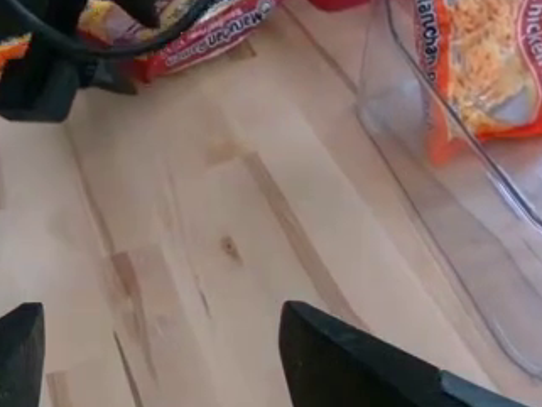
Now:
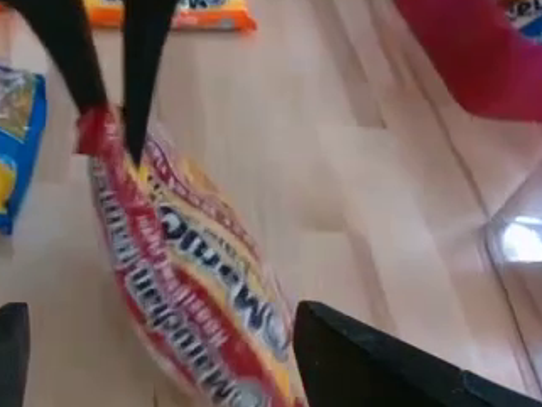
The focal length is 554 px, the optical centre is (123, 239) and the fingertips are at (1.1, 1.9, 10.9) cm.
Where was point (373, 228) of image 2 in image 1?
[261, 142]
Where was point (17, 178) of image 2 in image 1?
out of view
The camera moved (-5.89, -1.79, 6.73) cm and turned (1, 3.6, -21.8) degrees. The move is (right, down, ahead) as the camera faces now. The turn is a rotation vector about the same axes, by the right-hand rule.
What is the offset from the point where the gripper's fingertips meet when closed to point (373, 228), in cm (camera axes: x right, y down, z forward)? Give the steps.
Match in image 1: (261, 142)
Lens distortion: small
Corrected for the turn = (261, 142) rotated by (-1, -3.6, 21.8) degrees = (249, 204)
Shift in x = 249 - 373 = -124 px
Pixels from centre = 249 - 123 = 126 px
Depth = (focal length * move right - pixels from centre * move ahead) / shift = (554 * (-5.89) - 126 * 6.73) / (-124) = (-3263.06 - 847.98) / (-124) = -4111.04 / (-124) = 33.2 cm
Right of the camera ~ 15.1 cm
Down from the camera ~ -0.6 cm
From the fingertips = (right, down, depth) - fingertips = (15.1, -0.6, 33.2) - (1.1, 1.9, 10.9) = (14.0, -2.5, 22.3) cm
Between the fingers? no
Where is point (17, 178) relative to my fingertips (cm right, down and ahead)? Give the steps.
Match in image 1: out of view, so can't triangulate
Estimated depth ~ 28.7 cm
Right of the camera = (x - centre x) * depth / focal length = (17 - 123) * 28.7 / 554 = -5.5 cm
Down from the camera = (y - centre y) * depth / focal length = (178 - 239) * 28.7 / 554 = -3.2 cm
From the fingertips = (right, down, depth) - fingertips = (-5.5, -3.2, 28.7) - (1.1, 1.9, 10.9) = (-6.6, -5.1, 17.8) cm
Between the fingers? no
